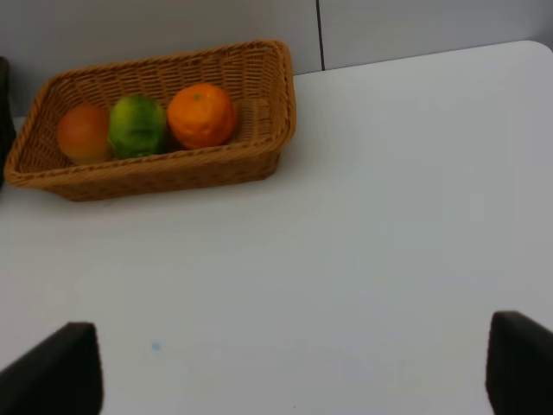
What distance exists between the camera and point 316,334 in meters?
0.414

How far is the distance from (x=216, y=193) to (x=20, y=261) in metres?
0.204

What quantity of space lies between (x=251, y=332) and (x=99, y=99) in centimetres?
36.3

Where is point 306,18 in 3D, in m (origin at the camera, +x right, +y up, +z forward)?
(0.037, 0.225, 0.613)

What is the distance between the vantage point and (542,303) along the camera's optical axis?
1.320 feet

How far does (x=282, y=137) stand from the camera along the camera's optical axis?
489 mm

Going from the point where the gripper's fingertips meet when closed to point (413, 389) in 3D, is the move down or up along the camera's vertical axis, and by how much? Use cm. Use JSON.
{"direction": "down", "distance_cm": 9.6}

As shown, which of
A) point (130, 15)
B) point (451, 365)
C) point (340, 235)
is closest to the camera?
point (451, 365)

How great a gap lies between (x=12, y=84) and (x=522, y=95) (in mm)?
598

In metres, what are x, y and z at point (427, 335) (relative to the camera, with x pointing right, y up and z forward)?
(0.116, -0.095, 0.399)

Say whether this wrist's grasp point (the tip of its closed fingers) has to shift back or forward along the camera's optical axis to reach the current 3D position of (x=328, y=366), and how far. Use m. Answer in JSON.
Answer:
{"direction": "forward", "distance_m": 0.275}

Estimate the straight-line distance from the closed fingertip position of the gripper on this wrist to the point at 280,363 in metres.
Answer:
0.296

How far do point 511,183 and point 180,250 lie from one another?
0.318 metres

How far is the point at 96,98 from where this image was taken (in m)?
0.627

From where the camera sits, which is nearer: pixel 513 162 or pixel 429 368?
pixel 429 368

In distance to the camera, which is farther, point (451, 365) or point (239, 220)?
point (239, 220)

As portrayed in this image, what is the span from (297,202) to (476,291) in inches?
7.27

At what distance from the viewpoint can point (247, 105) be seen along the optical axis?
0.626m

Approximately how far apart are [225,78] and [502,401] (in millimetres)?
560

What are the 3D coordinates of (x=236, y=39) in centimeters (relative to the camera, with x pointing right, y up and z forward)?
(-4.6, 20.5, 62.5)

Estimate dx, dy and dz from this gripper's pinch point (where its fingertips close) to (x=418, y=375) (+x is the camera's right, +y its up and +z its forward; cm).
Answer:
(9.9, -8.8, 25.9)

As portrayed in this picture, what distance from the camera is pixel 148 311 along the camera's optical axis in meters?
0.455

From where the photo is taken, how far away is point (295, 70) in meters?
0.665

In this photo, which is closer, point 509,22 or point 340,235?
point 340,235

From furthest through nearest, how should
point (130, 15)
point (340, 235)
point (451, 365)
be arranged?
point (130, 15), point (340, 235), point (451, 365)

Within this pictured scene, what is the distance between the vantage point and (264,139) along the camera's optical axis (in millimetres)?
490

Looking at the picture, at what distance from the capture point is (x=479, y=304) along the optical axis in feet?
1.346
